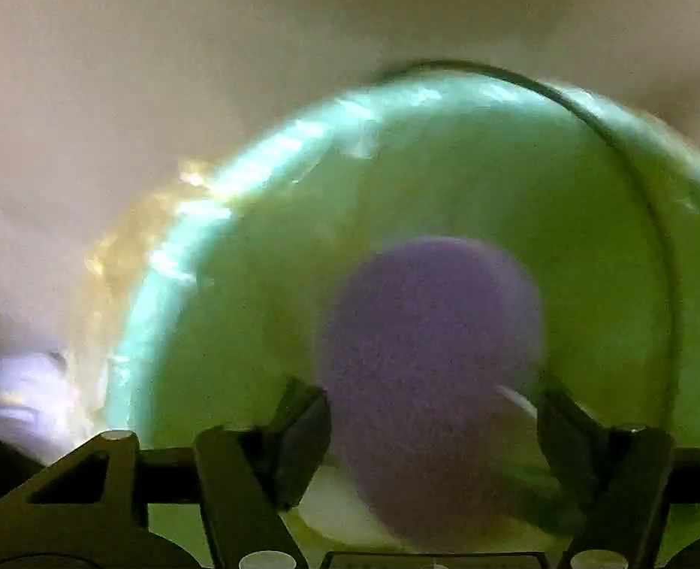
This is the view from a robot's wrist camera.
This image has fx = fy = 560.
nearer the camera? the point at (283, 81) or the point at (9, 244)
Reply in plain English.
Answer: Of the point at (9, 244) and the point at (283, 81), the one nearer the lens is the point at (283, 81).
I'd like the distance from the camera to the point at (333, 38). Reply in plain English.
Answer: The distance between the camera and the point at (333, 38) comes out to 7.8 inches.
What depth does the camera see the point at (190, 1) at? Reply in plain English.
Answer: Relative to the camera, the point at (190, 1) sits at a depth of 6.8 inches.
Estimate the camera's range to the point at (5, 77). Reply in plain English.
Answer: From where the picture was taken, the point at (5, 77) is about 7.5 inches away.
What's the depth to the point at (129, 106)? Reply in plain English.
Answer: From the viewpoint of this photo, the point at (129, 106) is 8.5 inches away.
